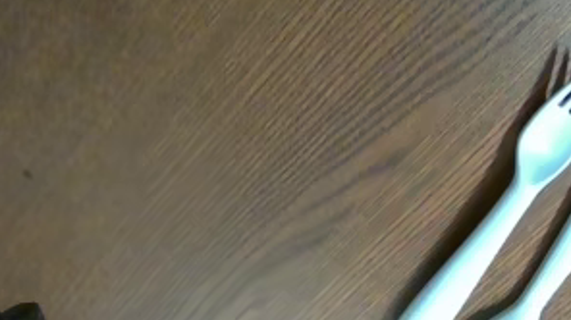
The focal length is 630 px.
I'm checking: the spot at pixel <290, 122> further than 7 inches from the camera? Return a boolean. true
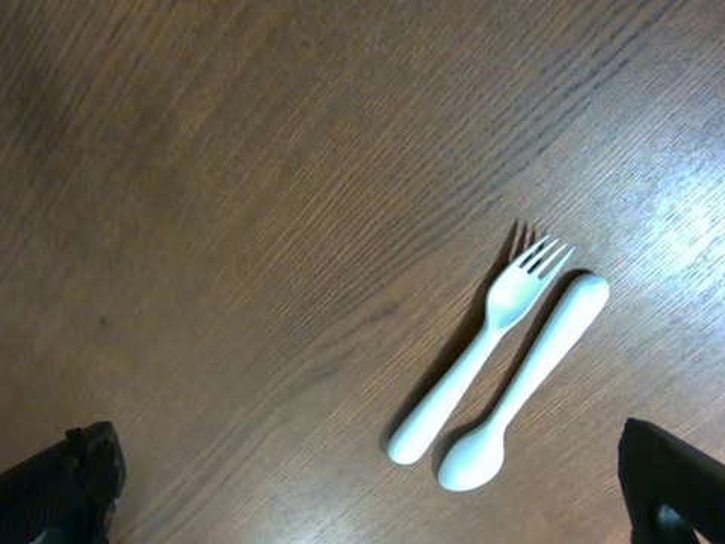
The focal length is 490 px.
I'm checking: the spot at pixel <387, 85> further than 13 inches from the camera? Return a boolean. false
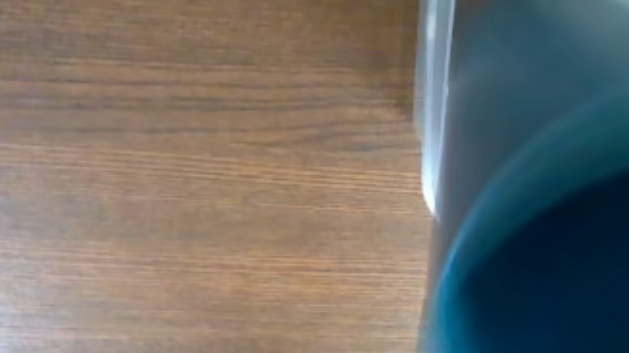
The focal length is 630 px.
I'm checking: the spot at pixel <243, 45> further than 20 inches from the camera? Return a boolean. false
